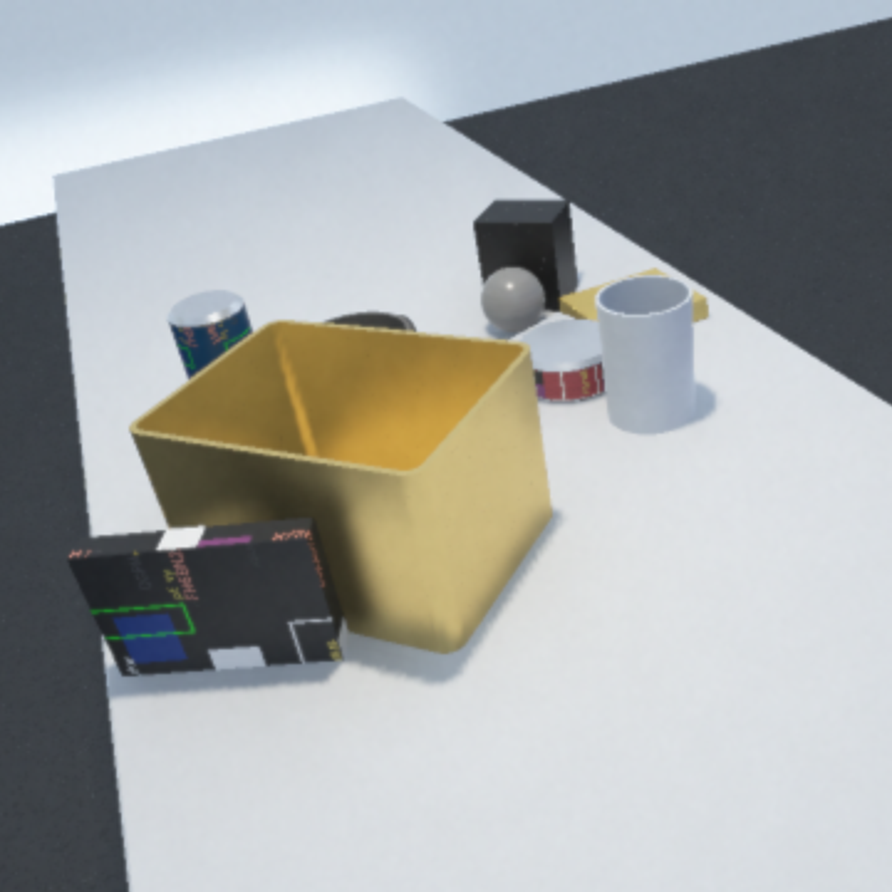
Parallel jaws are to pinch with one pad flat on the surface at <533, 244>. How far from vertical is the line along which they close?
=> 90°
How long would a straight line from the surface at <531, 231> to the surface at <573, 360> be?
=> 18 centimetres
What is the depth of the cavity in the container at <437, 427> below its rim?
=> 12 centimetres
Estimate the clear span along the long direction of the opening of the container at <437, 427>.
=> 19 centimetres
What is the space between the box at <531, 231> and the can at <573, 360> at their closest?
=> 9 centimetres
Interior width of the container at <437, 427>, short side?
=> 14 centimetres
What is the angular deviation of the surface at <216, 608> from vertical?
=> 0°
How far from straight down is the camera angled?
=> 59°
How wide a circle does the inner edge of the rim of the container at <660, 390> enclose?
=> 6 centimetres
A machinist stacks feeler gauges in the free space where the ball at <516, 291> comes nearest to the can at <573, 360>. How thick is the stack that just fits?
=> 4 centimetres
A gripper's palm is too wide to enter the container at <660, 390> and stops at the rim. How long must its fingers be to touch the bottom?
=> 9 centimetres
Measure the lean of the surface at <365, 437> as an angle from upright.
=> 0°
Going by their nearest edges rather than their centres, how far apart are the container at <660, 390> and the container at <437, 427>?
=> 10 centimetres
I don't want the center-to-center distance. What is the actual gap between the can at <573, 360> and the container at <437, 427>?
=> 13 centimetres
